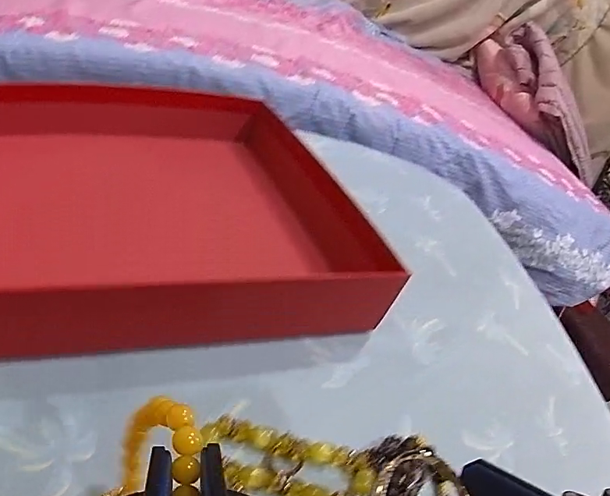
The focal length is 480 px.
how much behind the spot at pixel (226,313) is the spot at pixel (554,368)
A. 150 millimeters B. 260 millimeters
A
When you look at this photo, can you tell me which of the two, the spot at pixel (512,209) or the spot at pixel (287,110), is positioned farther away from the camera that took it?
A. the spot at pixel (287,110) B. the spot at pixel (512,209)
B
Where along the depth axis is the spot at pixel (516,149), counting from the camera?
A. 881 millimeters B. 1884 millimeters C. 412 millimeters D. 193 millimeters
A
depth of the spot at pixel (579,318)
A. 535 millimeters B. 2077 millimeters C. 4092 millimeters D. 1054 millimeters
D
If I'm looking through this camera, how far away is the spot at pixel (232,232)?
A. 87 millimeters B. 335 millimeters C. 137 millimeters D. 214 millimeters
B
